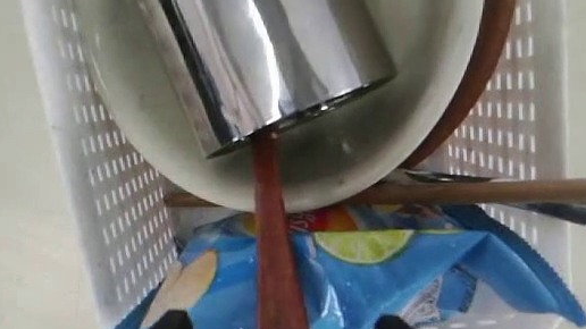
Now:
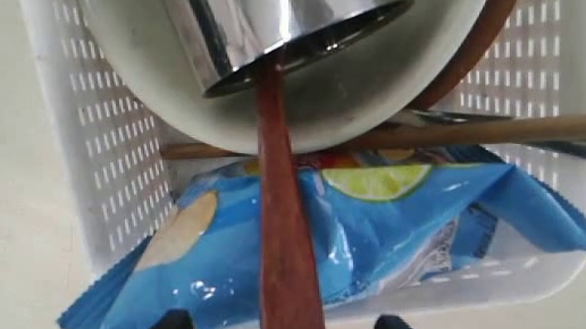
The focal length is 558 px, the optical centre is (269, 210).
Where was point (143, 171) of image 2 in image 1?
[148, 221]
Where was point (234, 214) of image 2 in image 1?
[233, 275]
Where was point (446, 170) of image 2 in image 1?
[428, 236]
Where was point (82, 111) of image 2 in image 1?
[92, 173]
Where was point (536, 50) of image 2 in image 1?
[514, 113]
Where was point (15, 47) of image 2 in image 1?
[27, 101]
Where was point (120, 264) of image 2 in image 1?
[127, 320]
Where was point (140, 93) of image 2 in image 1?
[146, 154]
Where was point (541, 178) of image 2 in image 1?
[522, 233]
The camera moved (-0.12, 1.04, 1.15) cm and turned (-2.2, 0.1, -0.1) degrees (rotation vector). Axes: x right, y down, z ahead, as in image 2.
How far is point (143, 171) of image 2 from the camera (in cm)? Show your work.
In image 1: (148, 221)
Lens distortion: small
Without the rotation = (148, 221) rotated by (2.2, -0.1, 0.1) degrees = (147, 199)
Parallax in y = 199 - 171 = 28 px
Pixels from centre = 199 - 210 = -11 px
Depth = (focal length * move down - pixels from centre * move ahead) / parallax = (558 * 1.04 - (-11) * 1.15) / 28 = (580.32 - (-12.65)) / 28 = 592.97 / 28 = 21.2 cm
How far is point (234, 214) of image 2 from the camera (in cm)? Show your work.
In image 1: (233, 275)
Lens distortion: small
Without the rotation = (233, 275) rotated by (2.2, -0.1, 0.1) degrees = (232, 253)
Parallax in y = 253 - 214 = 39 px
Pixels from centre = 253 - 210 = 43 px
Depth = (focal length * move down - pixels from centre * move ahead) / parallax = (558 * 1.04 - 43 * 1.15) / 39 = (580.32 - 49.45) / 39 = 530.87 / 39 = 13.6 cm
